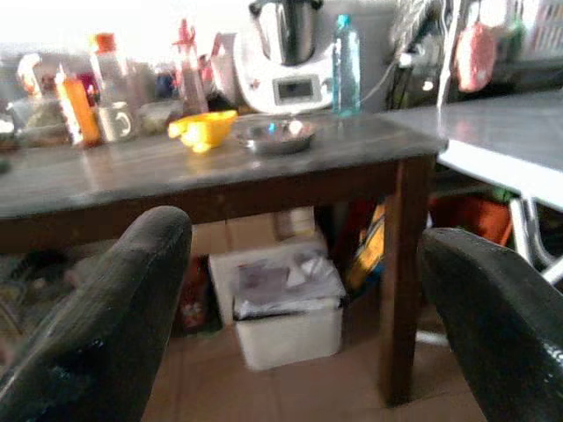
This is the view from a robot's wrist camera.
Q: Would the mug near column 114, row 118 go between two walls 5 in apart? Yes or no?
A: Yes
